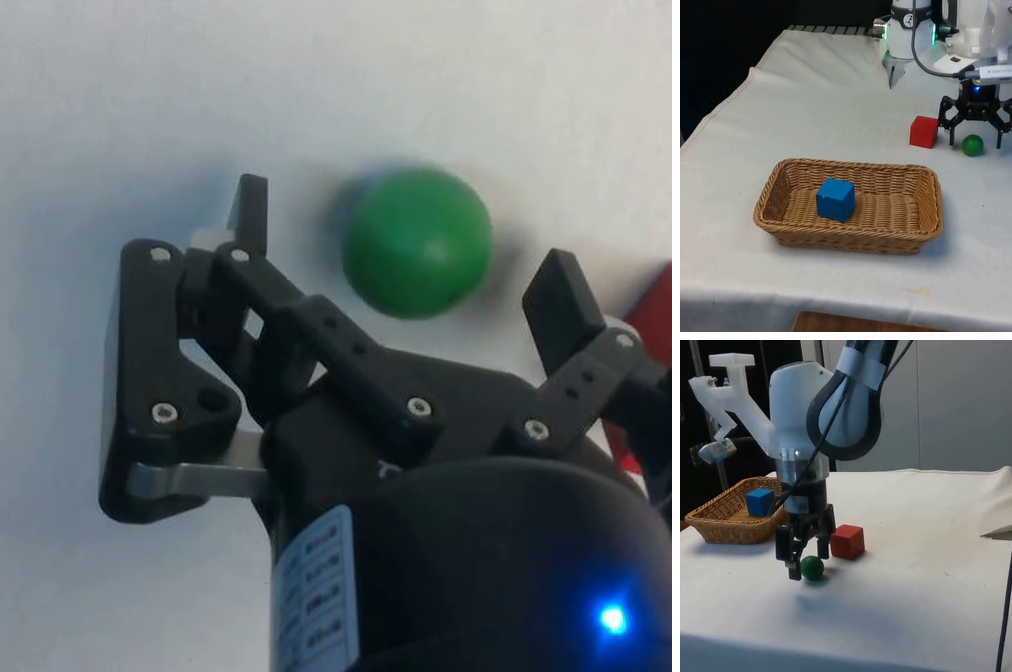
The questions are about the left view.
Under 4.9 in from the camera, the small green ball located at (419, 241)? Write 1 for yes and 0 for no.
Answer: 0
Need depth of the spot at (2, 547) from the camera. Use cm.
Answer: Around 38.3 cm
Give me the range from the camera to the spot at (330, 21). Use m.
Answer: Around 0.233 m
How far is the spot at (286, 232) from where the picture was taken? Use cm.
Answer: Around 27.4 cm
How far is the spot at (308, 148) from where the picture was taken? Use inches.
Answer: Around 10.1 in
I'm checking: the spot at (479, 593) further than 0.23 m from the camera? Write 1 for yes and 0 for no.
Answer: 0
